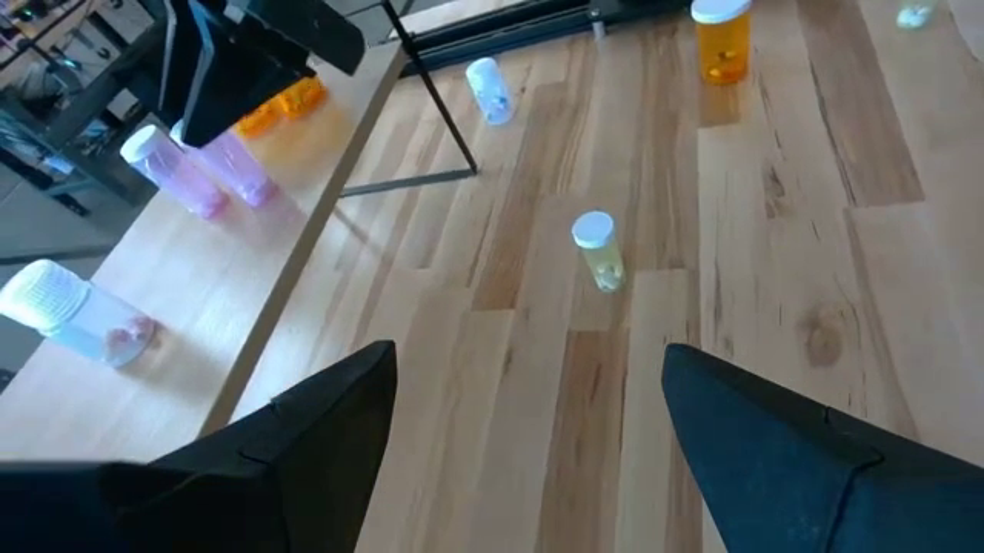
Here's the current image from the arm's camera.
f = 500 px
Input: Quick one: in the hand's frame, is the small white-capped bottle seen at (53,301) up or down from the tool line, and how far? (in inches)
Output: It's 1.6 inches down.
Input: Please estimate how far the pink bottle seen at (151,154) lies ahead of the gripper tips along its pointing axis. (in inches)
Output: Roughly 8.5 inches.
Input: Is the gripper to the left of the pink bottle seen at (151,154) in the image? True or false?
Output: False.
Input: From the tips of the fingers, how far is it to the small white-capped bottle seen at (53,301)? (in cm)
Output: I'd put it at 27.3 centimetres.
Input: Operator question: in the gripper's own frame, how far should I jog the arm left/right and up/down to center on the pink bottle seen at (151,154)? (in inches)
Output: It's 8.8 inches left and 1.0 inches up in the gripper's frame.
